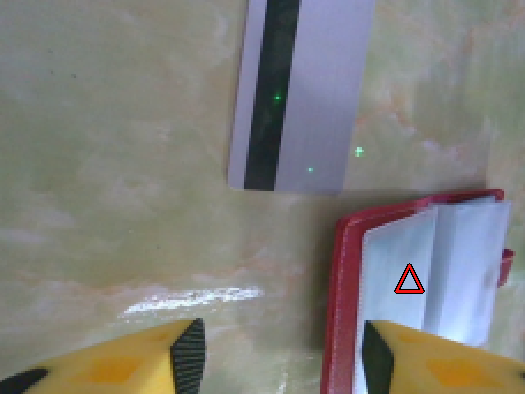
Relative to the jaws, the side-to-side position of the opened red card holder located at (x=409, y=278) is 6.1 centimeters right.
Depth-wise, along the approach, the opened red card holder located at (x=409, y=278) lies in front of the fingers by 6.0 centimeters.
